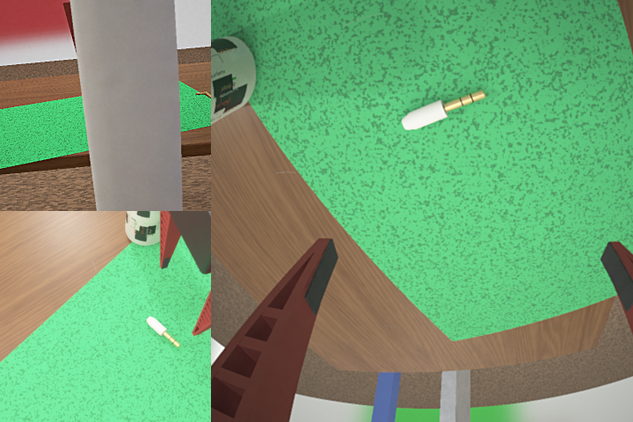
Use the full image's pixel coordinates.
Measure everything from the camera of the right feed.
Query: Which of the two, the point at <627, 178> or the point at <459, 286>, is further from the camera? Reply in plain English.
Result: The point at <459, 286> lies farther out.
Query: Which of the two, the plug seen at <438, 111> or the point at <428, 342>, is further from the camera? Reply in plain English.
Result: The point at <428, 342> lies farther out.
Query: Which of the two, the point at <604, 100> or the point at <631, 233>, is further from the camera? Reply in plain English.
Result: The point at <631, 233> lies farther out.
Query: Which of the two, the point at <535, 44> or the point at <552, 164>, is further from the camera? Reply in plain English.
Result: The point at <552, 164> lies farther out.
